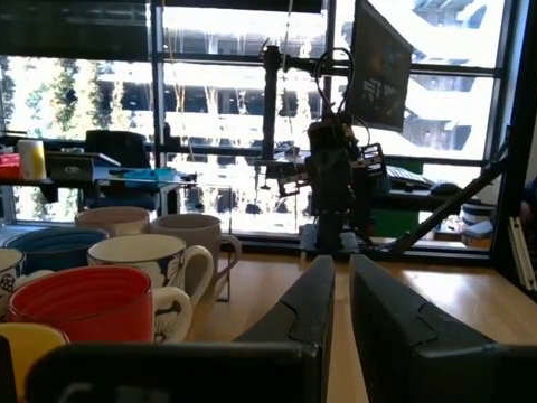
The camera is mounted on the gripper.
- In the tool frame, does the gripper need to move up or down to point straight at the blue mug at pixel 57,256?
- In the tool frame, pointing straight at the blue mug at pixel 57,256 requires the gripper to move down.
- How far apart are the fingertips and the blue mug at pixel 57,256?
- The blue mug at pixel 57,256 sits 31.0 centimetres from the gripper's fingertips.
